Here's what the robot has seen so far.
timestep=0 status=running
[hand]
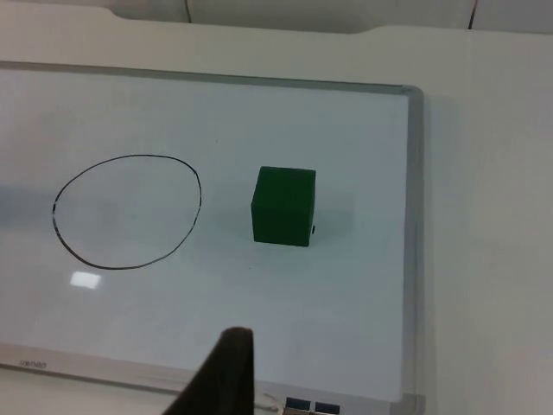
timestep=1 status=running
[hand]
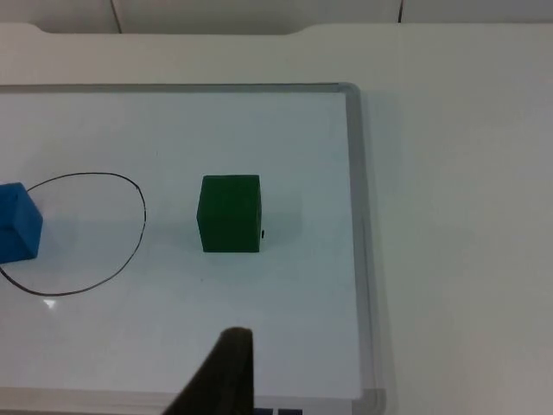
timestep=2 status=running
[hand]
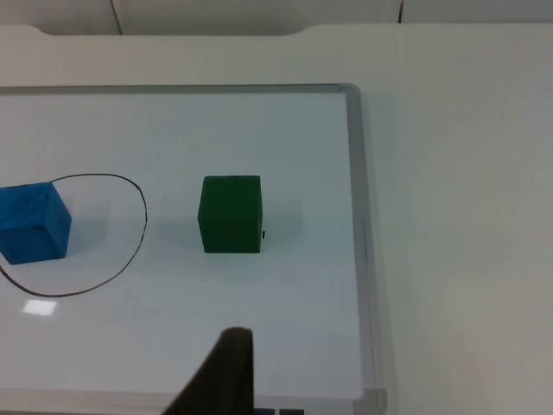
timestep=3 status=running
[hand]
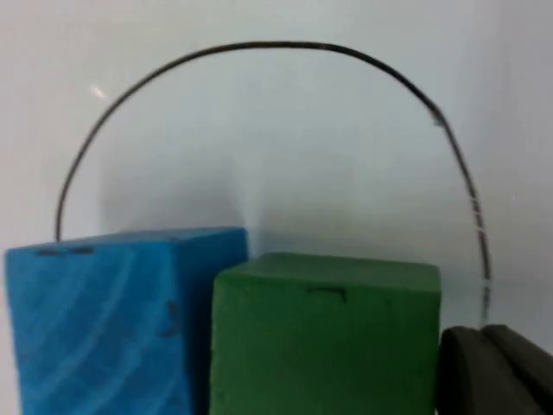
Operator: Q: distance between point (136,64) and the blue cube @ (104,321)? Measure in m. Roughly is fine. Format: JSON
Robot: {"answer_m": 0.09}
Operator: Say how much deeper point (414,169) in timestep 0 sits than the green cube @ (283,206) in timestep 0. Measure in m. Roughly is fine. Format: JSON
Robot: {"answer_m": 0.09}
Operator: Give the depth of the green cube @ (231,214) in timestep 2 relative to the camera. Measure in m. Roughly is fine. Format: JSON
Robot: {"answer_m": 0.42}
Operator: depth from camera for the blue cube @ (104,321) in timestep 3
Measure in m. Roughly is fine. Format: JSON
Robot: {"answer_m": 0.12}
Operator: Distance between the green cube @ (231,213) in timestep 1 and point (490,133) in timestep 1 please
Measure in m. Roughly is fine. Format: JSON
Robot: {"answer_m": 0.30}
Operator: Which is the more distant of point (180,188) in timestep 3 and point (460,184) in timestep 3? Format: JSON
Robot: {"answer": "point (180,188) in timestep 3"}
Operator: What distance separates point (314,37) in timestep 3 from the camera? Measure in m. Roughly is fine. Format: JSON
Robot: {"answer_m": 0.16}
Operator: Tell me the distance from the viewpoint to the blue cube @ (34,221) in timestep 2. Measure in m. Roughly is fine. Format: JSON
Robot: {"answer_m": 0.43}
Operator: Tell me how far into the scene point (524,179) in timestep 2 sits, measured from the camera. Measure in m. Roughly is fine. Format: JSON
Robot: {"answer_m": 0.50}
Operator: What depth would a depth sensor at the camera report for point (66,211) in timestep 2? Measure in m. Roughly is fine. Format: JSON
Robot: {"answer_m": 0.48}
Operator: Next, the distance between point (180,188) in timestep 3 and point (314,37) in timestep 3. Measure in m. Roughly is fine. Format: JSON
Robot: {"answer_m": 0.06}
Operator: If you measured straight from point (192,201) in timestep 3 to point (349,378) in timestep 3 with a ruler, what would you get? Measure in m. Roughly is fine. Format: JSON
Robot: {"answer_m": 0.09}
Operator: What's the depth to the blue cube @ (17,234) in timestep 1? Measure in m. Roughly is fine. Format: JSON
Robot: {"answer_m": 0.43}
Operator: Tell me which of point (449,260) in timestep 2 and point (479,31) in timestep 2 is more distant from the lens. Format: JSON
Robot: {"answer": "point (479,31) in timestep 2"}
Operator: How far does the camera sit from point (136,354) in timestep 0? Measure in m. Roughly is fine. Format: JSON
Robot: {"answer_m": 0.41}
